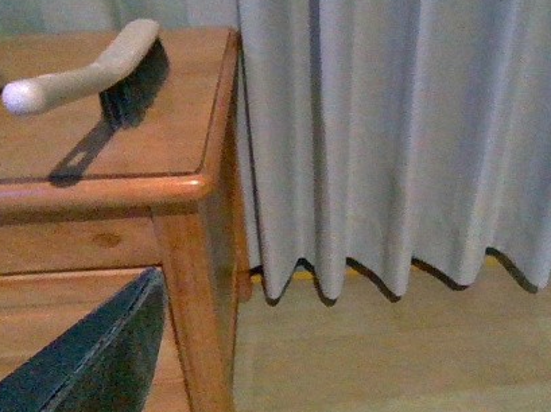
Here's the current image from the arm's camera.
Left of the end effector or right of it, where's the brush @ (86, 80)?
Answer:
left
How far does the arm still need to advance before the fingertips are even with the brush @ (86, 80)?
Answer:
approx. 305 mm
